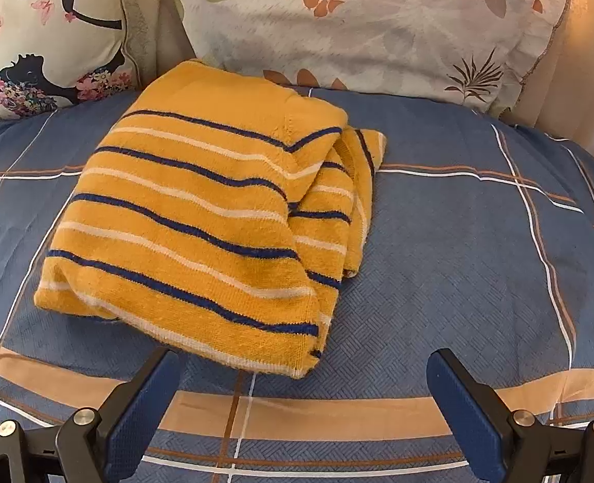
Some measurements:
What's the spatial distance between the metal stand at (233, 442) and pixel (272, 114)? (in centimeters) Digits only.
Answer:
No metal stand visible.
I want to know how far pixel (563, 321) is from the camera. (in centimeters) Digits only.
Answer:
17.5
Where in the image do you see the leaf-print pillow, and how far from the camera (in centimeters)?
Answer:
(360, 7), 26.3 centimetres
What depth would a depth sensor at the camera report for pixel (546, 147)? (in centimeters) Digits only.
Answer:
32.1
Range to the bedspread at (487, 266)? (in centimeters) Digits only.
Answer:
20.9
